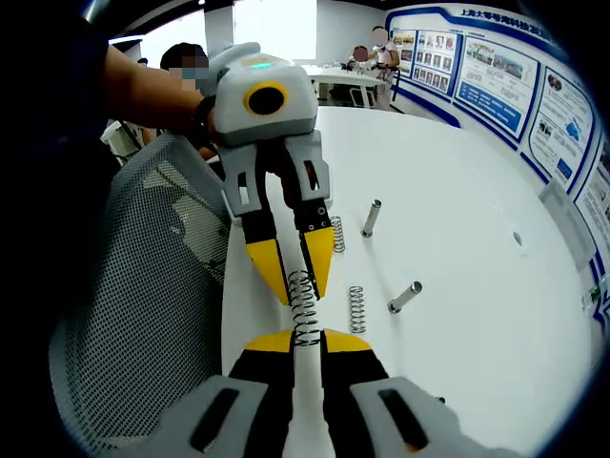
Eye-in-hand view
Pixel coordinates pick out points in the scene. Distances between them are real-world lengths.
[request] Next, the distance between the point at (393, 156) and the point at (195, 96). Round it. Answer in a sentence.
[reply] My estimate is 42 cm.
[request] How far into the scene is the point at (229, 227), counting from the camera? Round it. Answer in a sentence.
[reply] It's roughly 31 cm from the lens.
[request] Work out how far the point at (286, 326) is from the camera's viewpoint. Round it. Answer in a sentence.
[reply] That's 19 cm.
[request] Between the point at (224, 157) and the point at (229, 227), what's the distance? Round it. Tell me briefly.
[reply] approx 19 cm
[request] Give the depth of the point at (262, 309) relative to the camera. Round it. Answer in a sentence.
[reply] I'd say 21 cm.
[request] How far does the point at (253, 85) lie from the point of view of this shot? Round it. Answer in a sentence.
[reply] The camera is 9 cm from the point at (253, 85).
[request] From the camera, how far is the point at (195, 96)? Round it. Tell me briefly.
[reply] Approximately 18 cm.
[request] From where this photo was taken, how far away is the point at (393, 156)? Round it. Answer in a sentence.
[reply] It's about 42 cm away.
